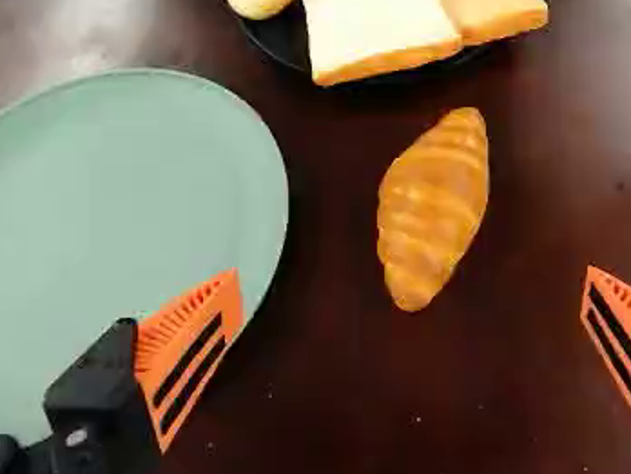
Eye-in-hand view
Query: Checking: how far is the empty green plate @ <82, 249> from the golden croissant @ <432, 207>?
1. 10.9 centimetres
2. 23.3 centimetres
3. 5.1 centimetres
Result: 2
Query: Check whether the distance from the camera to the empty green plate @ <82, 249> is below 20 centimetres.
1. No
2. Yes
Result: 1
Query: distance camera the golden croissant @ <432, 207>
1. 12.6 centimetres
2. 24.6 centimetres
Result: 2
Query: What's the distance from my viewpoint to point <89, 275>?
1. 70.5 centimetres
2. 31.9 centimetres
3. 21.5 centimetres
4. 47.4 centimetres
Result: 2
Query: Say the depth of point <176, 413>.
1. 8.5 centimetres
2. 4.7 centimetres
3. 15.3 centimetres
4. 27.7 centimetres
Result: 3
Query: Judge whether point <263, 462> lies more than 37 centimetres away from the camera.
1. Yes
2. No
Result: 2
